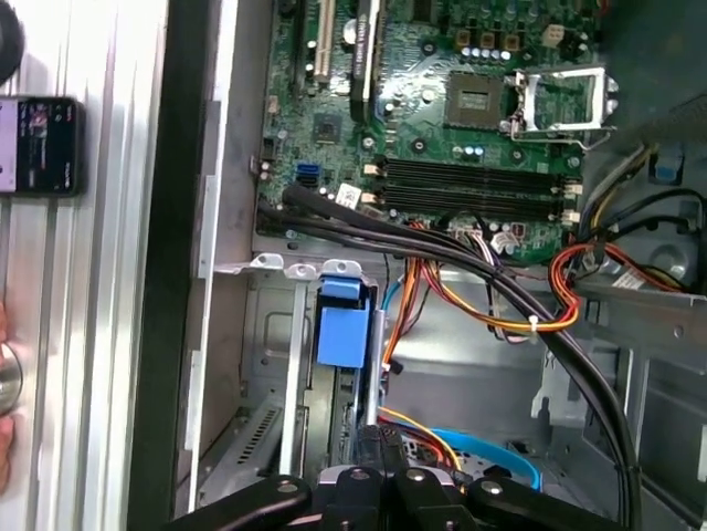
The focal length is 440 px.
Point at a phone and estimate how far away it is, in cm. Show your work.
Pixel: (40, 127)
Endpoints: (42, 96), (42, 196)
Size in the image = 196 - 96 = 100 px
Actual size ≈ 7.9 cm
Distance from the camera = focal length * actual size / size in the image = 440 * 7.9 / 100 = 34.8 cm
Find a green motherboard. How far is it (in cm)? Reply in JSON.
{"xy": [405, 148], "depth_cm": 33.3}
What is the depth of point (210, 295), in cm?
19.0
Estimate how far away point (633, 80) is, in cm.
28.6
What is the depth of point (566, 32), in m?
0.327
